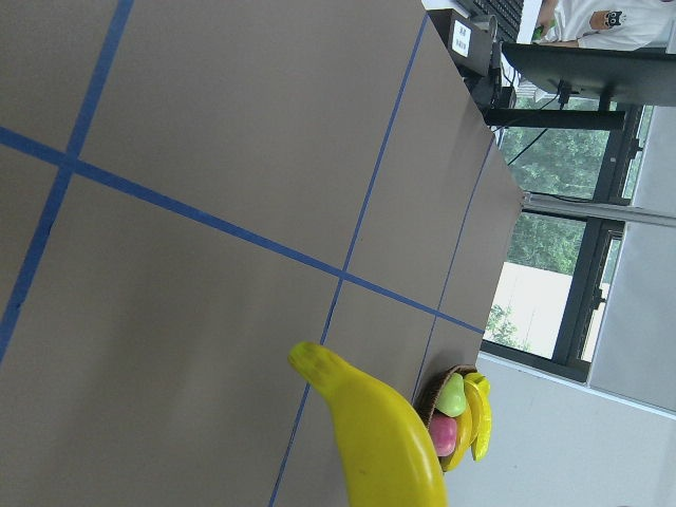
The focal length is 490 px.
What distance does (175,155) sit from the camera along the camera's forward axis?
41.0cm

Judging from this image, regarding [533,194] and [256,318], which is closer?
[256,318]

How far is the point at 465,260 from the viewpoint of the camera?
1076 millimetres

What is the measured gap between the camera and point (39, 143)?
12.62 inches

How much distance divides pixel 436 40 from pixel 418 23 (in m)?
0.067

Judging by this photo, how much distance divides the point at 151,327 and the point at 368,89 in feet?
1.288

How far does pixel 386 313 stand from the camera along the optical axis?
2.637ft

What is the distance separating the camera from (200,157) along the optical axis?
16.95 inches

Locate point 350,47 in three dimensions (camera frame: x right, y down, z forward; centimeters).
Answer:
(1.4, -24.5, 57.5)

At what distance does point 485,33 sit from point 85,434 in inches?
39.09

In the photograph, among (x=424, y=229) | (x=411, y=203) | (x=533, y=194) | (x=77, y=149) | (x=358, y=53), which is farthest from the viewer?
(x=533, y=194)

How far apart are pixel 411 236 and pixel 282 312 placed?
0.325 metres

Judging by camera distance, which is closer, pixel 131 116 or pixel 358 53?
pixel 131 116

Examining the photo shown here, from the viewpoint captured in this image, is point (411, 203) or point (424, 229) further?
point (424, 229)

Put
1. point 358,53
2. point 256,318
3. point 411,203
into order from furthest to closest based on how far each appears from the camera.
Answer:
point 411,203 → point 358,53 → point 256,318

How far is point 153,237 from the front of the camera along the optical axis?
1.338ft

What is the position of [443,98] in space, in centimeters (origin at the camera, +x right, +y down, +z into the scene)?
(17.4, -25.9, 80.9)

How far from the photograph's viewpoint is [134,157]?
0.379m

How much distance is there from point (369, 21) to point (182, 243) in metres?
0.362

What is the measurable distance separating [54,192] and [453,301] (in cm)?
87.1

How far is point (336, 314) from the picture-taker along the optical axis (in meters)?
0.675

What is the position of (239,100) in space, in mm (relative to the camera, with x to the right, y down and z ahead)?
(-91, -143, 453)

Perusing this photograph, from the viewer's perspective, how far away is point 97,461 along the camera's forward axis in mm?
408
